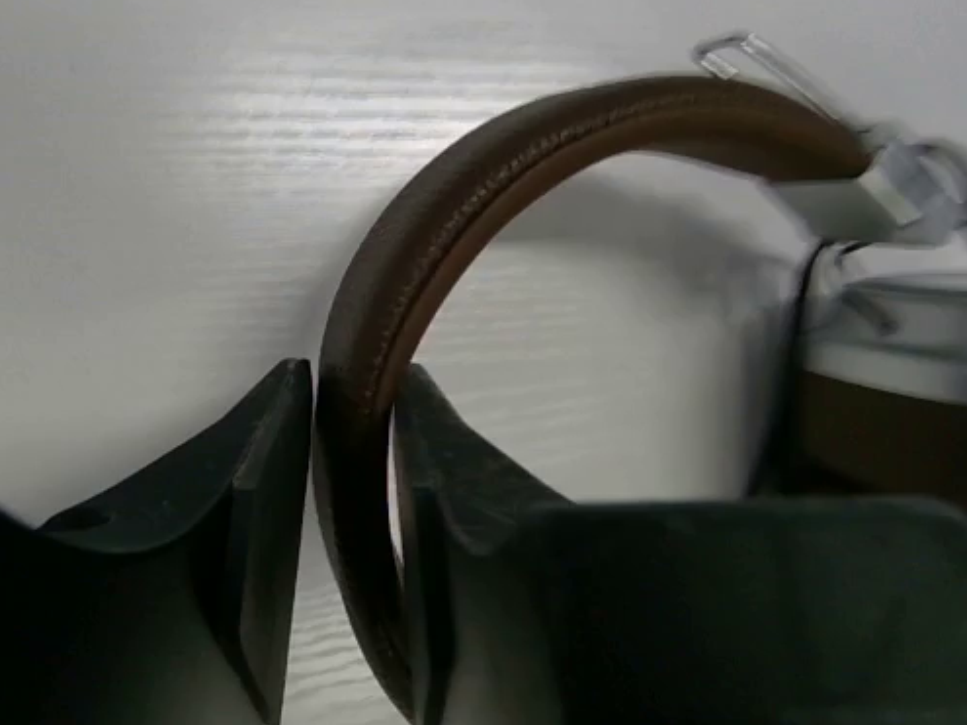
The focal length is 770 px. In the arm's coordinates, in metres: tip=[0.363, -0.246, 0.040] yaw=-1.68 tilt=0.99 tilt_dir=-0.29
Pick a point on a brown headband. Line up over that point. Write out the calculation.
Brown headband: at (735, 126)
Where the gripper would land: (348, 375)
Offset right in the image ≈ 0.063 m
Offset up in the image ≈ 0.044 m
Image right, in the arm's axes = (cos(yaw), sin(yaw)) = (cos(-1.68), sin(-1.68)) = (-0.109, -0.994)
Image up, in the arm's axes = (-sin(yaw), cos(yaw)) = (0.994, -0.109)
Move = offset right × image right + offset up × image up = 0.063 × (-0.109, -0.994) + 0.044 × (0.994, -0.109) = (0.037, -0.067) m
New position = tip + move = (0.363, -0.246) + (0.037, -0.067) = (0.400, -0.313) m
Length of the move = √(0.037² + (-0.067)²) = 0.077 m
Lined up before the move (within 0.02 m)? 0.077 ≥ 0.02, so no
